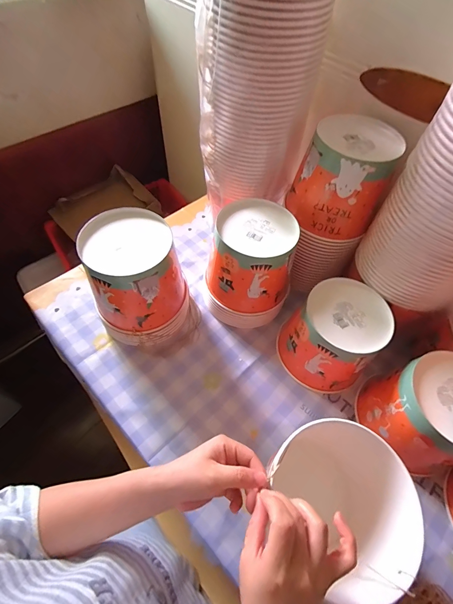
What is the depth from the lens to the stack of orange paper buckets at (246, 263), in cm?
53.7
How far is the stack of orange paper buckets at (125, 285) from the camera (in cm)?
50.1
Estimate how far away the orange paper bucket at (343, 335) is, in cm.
50.0
